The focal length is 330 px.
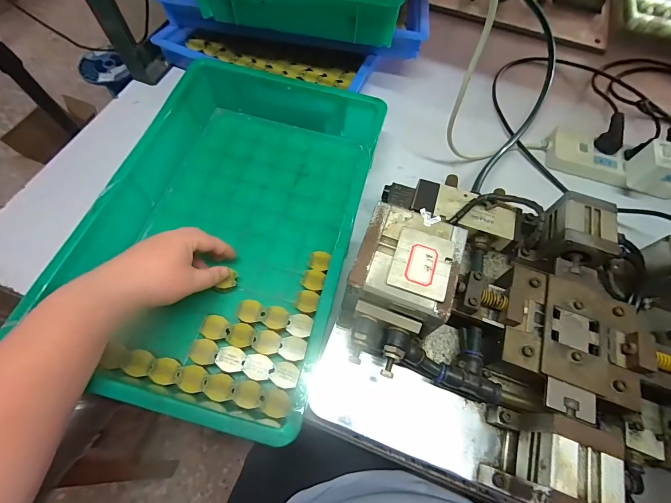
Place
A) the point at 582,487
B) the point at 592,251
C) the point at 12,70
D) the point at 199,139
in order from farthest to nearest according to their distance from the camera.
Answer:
the point at 12,70 → the point at 199,139 → the point at 592,251 → the point at 582,487

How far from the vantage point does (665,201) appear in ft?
1.71

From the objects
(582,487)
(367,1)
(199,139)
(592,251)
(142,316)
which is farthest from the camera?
(199,139)

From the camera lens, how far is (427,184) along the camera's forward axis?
41.0 cm

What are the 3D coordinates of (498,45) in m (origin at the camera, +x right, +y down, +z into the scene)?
(0.381, -0.481, 0.756)

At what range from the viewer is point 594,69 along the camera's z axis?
62.2 cm

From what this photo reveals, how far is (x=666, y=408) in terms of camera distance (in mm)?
328

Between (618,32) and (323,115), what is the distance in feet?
2.20

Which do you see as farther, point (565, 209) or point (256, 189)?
point (256, 189)

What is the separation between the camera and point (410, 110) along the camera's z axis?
0.58 m

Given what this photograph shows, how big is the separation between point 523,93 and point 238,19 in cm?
48.8

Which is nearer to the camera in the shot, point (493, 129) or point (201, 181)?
point (201, 181)

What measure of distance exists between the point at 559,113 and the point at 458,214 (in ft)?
1.30

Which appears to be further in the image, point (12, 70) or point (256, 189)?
point (12, 70)

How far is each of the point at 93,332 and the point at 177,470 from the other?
34.65 inches

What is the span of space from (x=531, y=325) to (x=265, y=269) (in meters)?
0.30

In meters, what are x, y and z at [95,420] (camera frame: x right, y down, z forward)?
(-0.404, 0.283, 0.568)

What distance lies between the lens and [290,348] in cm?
37.0

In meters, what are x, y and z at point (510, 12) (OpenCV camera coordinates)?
(0.383, -0.526, 0.708)

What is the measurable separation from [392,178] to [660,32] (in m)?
0.66

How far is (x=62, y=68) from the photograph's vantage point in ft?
5.02

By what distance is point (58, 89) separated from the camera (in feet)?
4.69

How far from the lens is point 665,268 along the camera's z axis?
0.35 meters
